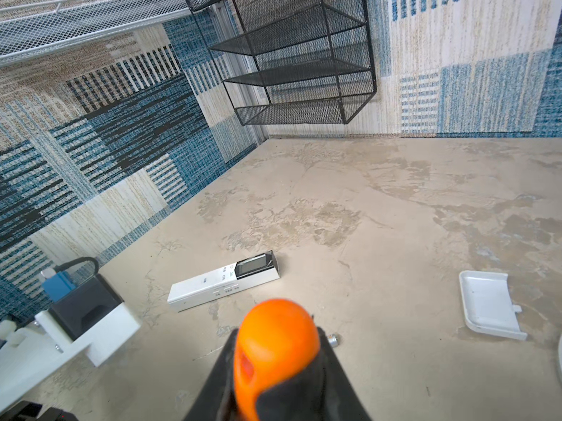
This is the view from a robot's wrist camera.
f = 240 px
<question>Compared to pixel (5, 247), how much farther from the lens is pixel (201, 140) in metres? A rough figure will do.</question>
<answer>0.23 metres</answer>
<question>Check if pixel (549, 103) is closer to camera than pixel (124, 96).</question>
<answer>yep</answer>
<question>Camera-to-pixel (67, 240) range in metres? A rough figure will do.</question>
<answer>0.52 metres</answer>
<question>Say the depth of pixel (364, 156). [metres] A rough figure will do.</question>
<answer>0.48 metres</answer>
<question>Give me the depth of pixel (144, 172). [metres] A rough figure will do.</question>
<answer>0.60 metres</answer>
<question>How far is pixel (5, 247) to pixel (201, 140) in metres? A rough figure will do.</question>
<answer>0.46 metres</answer>
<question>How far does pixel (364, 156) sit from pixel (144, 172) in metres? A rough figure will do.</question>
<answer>0.52 metres</answer>
